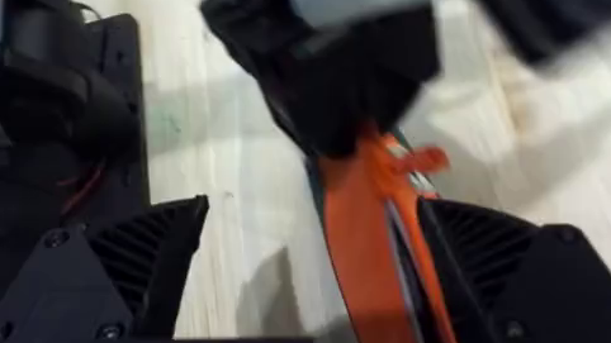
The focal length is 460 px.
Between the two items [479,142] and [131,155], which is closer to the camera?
[479,142]

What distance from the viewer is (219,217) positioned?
0.366m

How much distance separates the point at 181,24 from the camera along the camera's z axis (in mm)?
416

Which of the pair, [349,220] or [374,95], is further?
[349,220]

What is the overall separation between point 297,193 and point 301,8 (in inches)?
8.21

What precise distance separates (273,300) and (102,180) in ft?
0.562

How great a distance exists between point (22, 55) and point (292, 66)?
0.171 meters

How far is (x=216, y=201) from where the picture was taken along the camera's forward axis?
14.56 inches

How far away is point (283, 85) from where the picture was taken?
18.6 centimetres

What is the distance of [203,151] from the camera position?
382 mm

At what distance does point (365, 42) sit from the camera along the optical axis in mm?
190

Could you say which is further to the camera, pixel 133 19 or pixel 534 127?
pixel 133 19

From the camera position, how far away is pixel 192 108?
15.51 inches

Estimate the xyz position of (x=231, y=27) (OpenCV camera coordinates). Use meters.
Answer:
(-0.030, -0.059, 0.189)

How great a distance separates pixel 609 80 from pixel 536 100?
0.052 metres

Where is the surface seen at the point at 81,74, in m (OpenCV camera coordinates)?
(-0.142, -0.062, 0.294)

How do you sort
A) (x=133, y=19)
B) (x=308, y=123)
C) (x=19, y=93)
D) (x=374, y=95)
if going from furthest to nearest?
(x=133, y=19), (x=19, y=93), (x=374, y=95), (x=308, y=123)

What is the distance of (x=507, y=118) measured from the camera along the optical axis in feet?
1.120

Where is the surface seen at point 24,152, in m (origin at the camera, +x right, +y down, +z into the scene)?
(-0.239, -0.016, 0.396)

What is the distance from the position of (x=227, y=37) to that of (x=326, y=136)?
0.229ft

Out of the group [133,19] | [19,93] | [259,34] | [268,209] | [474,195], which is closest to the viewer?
[259,34]

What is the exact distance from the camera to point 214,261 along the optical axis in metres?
0.359

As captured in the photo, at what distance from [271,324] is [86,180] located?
7.51 inches
